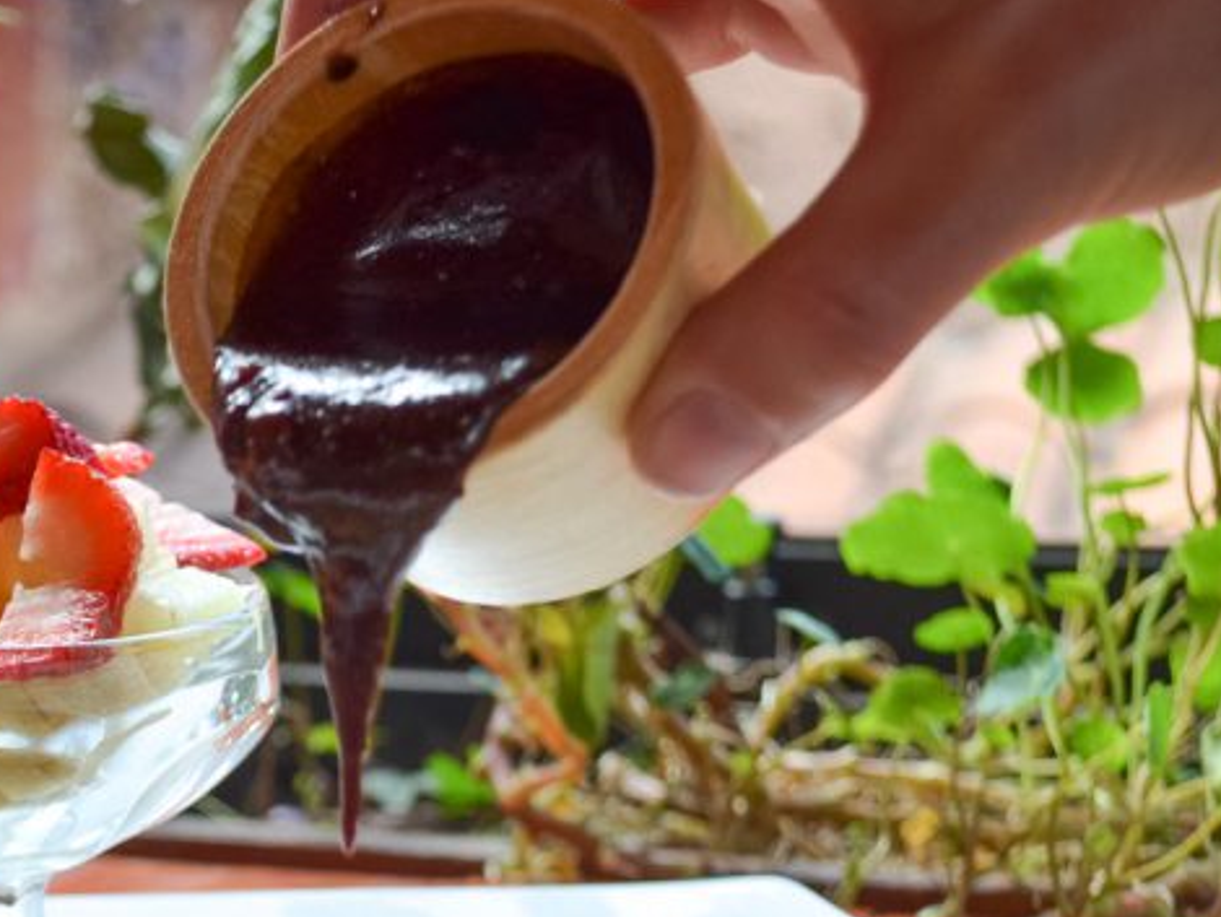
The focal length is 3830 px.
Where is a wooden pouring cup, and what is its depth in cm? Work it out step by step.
Pixel: (575, 406)
Endpoints: (352, 9), (640, 562)
Apparent span = √((640 − 352)² + (562 − 9)²) = 624 px
Actual span ≈ 6.8 cm
Distance = focal length × actual span / apparent span = 3830 × 6.8 / 624 = 41.7 cm
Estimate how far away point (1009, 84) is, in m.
0.381
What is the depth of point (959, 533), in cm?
61.4
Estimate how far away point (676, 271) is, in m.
0.391
